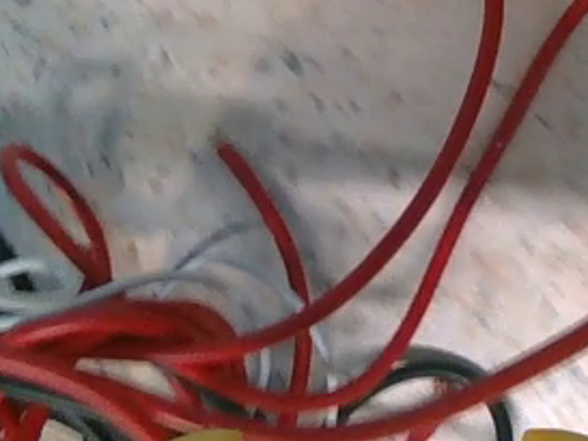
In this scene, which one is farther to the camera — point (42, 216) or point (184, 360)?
point (42, 216)

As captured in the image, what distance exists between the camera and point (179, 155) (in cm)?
17.1

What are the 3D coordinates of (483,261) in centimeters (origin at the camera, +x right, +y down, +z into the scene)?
(3.6, 0.8, 15.7)

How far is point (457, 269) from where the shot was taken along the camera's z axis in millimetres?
158

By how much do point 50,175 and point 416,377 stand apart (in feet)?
0.278

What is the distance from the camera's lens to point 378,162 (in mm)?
160

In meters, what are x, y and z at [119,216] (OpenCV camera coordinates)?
(-0.035, -0.001, 0.177)

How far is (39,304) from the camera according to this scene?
0.441ft

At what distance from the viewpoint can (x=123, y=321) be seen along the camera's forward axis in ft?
0.426

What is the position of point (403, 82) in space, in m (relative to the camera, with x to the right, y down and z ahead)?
(0.021, -0.026, 0.156)

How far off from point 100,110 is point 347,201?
0.179ft

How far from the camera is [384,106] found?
158 millimetres

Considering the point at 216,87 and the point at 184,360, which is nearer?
the point at 184,360

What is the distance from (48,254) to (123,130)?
32mm

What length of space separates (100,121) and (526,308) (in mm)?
93

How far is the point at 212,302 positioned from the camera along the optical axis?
17.4 cm

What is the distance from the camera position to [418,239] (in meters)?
0.160

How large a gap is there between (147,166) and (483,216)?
0.223ft

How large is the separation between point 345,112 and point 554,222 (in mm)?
44

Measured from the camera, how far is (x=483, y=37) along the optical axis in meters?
0.150
